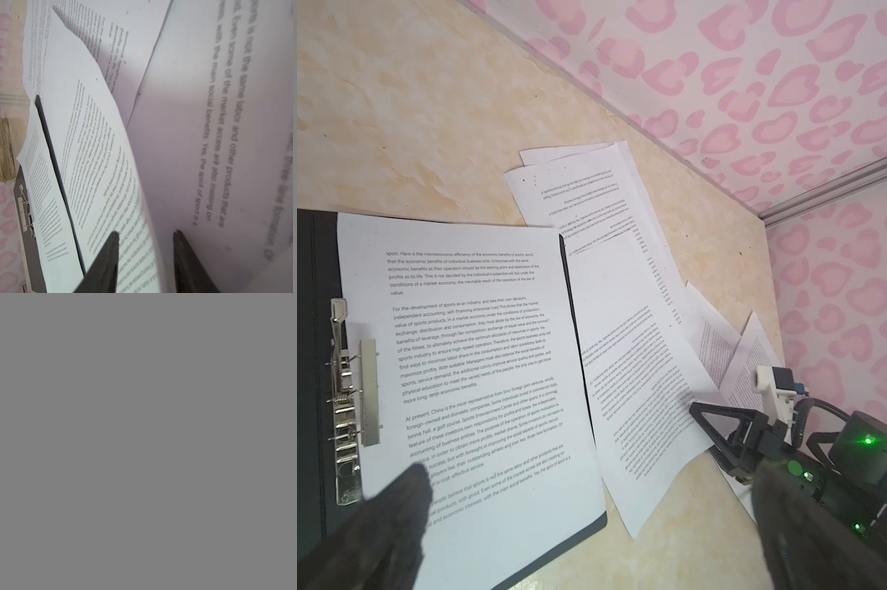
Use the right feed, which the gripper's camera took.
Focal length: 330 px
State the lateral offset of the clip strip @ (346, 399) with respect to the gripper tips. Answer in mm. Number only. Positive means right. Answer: -170
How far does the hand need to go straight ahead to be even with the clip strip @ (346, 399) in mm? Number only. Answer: 120
